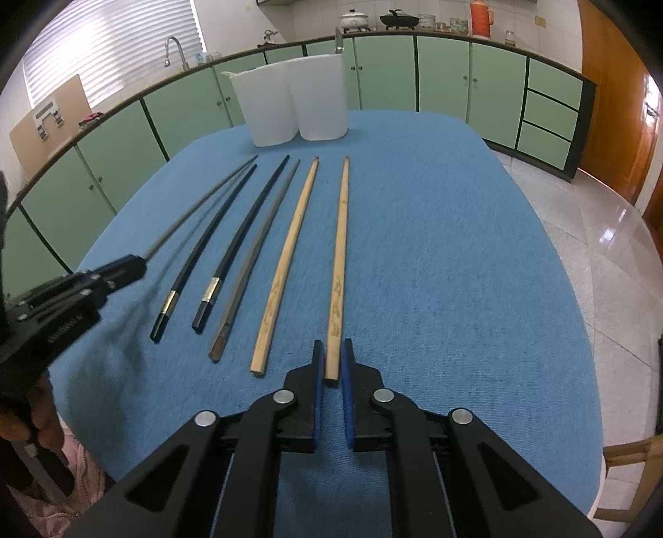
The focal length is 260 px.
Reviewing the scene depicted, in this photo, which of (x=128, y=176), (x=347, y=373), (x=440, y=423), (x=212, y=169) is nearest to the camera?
(x=440, y=423)

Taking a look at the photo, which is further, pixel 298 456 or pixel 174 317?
pixel 174 317

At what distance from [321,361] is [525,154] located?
6.137 feet

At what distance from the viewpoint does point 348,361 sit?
0.101 metres

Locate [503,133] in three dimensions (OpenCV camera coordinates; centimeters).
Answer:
(111.7, -97.0, 115.6)

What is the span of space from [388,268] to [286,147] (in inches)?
10.02

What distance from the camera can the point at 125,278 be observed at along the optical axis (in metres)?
0.138

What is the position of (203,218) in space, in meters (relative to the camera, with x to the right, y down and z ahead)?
(-0.132, -0.065, 0.232)

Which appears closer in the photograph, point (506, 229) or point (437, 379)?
point (437, 379)

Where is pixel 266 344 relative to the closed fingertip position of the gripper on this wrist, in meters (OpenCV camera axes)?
(-0.037, -0.002, 0.005)

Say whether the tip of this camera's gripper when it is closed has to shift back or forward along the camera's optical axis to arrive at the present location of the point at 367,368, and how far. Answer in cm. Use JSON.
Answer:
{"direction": "back", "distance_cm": 3.3}

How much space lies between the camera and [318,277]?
0.535 feet

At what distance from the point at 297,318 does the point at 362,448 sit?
3.63 inches

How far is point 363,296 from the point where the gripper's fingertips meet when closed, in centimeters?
3.9

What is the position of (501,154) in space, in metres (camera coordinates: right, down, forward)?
(1.136, -0.857, 1.261)

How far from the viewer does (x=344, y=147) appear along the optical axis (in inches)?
11.33

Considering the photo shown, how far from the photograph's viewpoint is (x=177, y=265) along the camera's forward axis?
0.637 ft

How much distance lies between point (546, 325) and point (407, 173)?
0.189 metres

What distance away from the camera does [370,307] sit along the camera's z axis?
5.71 inches

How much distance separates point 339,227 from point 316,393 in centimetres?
13.0

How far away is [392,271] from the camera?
159mm

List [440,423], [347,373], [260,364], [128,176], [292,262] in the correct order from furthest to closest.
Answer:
1. [128,176]
2. [292,262]
3. [260,364]
4. [347,373]
5. [440,423]

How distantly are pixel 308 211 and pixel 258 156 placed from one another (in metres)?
0.170

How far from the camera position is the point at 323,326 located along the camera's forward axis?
14.1 cm

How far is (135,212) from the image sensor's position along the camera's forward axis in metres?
0.295

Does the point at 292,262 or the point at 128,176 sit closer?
the point at 292,262

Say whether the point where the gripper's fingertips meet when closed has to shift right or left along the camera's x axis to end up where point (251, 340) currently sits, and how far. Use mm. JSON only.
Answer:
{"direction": "left", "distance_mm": 48}
